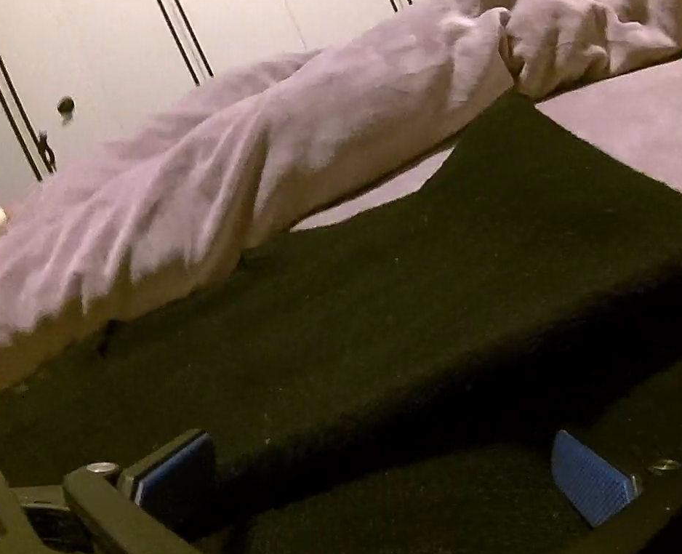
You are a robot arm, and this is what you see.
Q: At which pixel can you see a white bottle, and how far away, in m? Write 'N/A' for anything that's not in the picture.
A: N/A
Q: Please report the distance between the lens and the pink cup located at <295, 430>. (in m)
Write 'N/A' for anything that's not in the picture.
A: N/A
